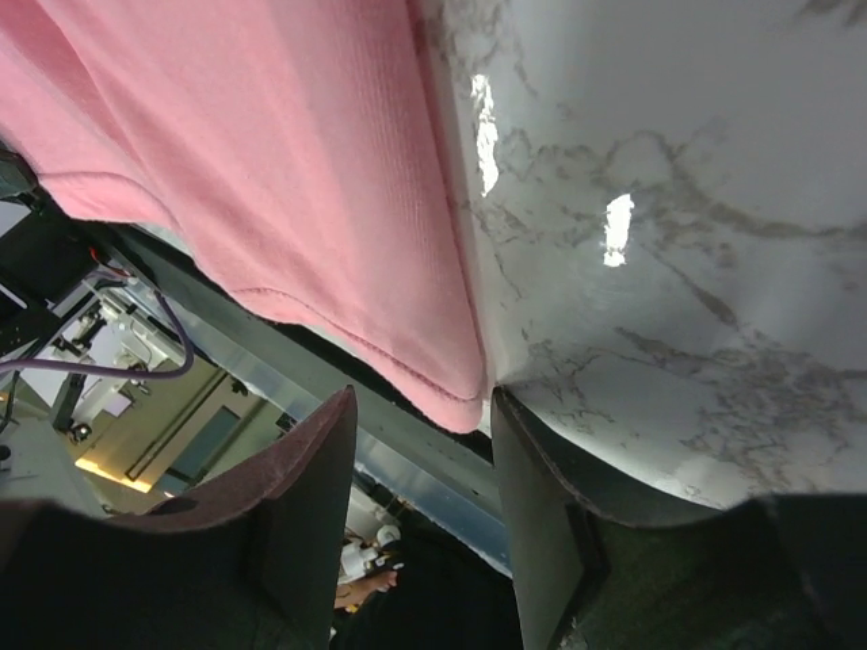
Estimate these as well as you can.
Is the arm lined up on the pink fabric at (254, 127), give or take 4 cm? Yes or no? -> no
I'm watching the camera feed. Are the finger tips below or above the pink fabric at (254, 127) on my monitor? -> below
